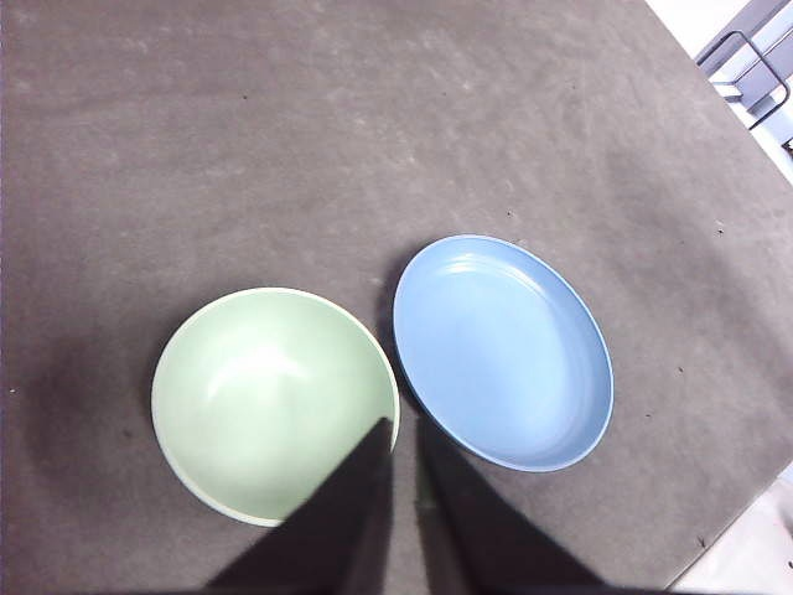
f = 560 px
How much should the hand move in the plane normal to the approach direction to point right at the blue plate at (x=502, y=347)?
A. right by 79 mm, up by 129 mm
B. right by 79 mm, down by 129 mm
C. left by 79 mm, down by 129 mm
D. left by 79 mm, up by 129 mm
B
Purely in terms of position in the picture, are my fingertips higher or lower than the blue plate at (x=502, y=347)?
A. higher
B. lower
B
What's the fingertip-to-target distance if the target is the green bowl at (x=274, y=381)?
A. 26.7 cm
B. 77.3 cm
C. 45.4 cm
A
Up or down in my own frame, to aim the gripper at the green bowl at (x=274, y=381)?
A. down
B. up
A
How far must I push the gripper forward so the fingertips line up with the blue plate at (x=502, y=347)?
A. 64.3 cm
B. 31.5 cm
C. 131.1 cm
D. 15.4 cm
B
